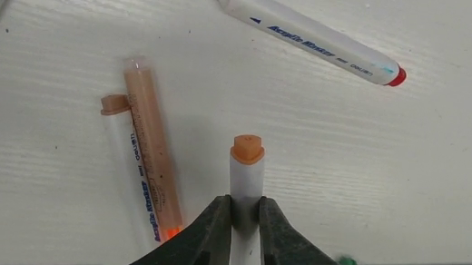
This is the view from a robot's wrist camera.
Does reaching the red cap at [400, 77] mean moving the hand left or right?
1) right
2) left
=> 1
Tell me how far the end effector's fingertips are from the brown cap at [248, 151].
1) 52 millimetres
2) 28 millimetres
=> 2
how far ahead of the gripper tips is the red cap at [400, 77] along its axis
1) 286 millimetres
2) 625 millimetres
3) 131 millimetres
4) 60 millimetres
=> 4
